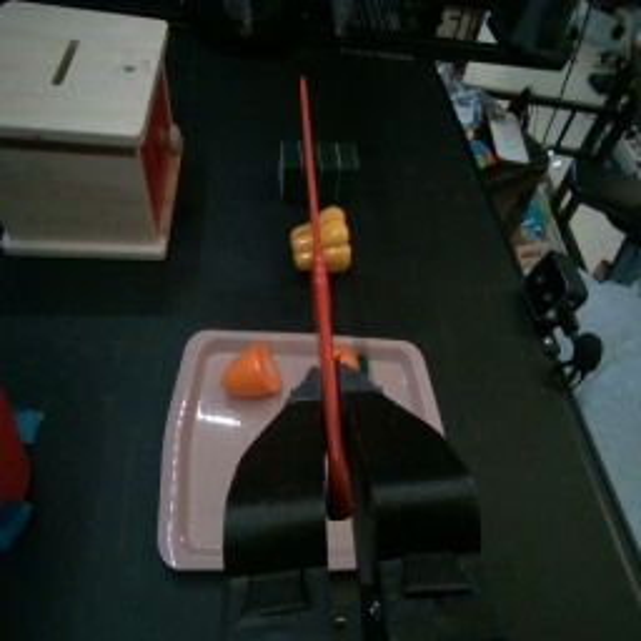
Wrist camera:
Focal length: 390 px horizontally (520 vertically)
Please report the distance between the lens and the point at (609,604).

I'd estimate 0.305 metres.

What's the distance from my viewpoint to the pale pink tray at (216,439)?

Approximately 0.310 metres.

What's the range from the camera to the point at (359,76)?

Roughly 0.592 metres.

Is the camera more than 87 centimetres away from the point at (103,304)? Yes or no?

No.

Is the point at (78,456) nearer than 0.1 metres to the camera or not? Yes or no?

No.

